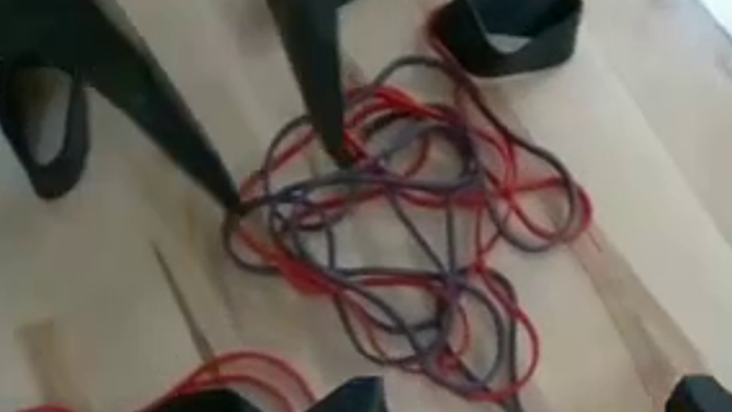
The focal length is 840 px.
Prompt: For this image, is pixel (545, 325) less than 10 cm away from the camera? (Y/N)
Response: N

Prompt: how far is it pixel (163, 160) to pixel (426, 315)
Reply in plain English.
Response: About 9.7 cm apart.

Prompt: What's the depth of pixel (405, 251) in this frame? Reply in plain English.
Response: 26.7 cm or so.

